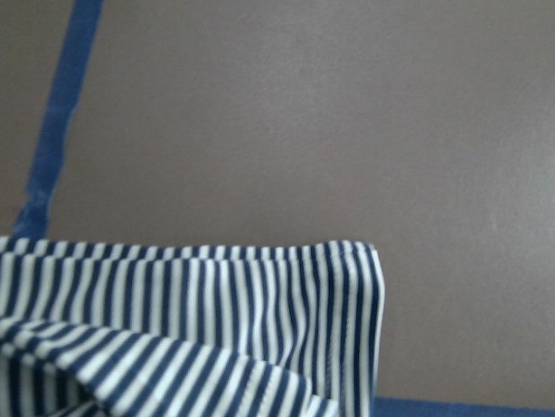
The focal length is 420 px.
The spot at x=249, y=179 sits 6.8 in from the camera.
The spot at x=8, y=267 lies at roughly 5.4 in from the camera.
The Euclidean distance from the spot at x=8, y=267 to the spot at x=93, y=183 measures 1.5 in.
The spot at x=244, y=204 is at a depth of 6.7 in.
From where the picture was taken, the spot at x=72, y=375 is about 5.1 in away.
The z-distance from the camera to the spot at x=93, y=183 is 6.0 in.
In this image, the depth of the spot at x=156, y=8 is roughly 6.7 in.
